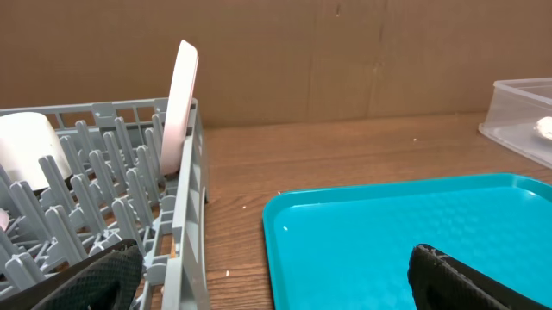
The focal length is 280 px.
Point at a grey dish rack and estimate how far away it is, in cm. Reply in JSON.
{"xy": [58, 232], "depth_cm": 23.8}
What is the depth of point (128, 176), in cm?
28.5
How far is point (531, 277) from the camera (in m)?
0.280
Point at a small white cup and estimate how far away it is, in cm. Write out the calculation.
Position in the image: (29, 140)
Edge pixels: (14, 114), (43, 188)
Size in pixels = √((43 - 14)² + (188 - 114)²) = 79 px
Real size ≈ 9.9 cm
Depth = focal length × real size / size in pixels = 280 × 9.9 / 79 = 35.1 cm
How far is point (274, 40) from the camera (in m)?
0.542
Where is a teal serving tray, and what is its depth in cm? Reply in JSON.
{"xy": [343, 232], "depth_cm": 33.7}
